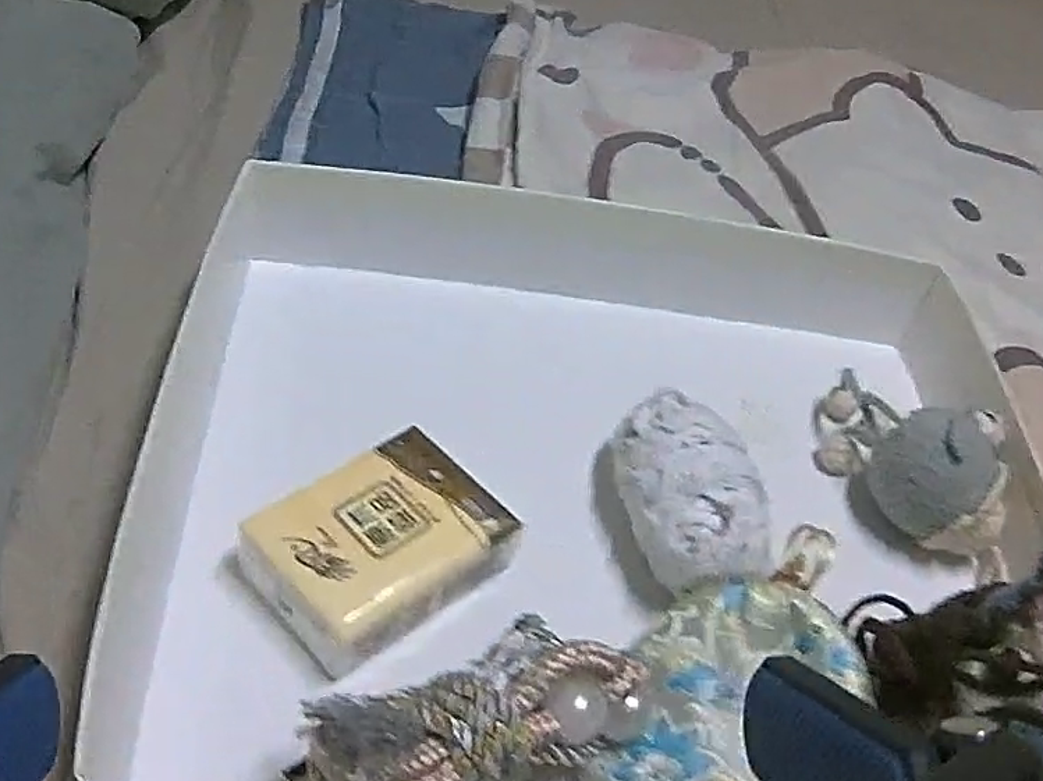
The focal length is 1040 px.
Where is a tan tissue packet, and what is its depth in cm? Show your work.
Location: (361, 553)
Opposite edges: (274, 611), (470, 477)
Apparent size = √((470 - 274)² + (611 - 477)²) = 237 px
True size ≈ 7.6 cm
Distance = focal length × true size / apparent size = 1040 × 7.6 / 237 = 33.4 cm
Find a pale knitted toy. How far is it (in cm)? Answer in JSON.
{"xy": [933, 472], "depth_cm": 34.2}
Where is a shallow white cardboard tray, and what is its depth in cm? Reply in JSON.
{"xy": [353, 308], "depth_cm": 42.7}
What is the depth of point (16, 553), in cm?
34.4
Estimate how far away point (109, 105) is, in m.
0.491
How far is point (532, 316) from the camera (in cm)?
43.4
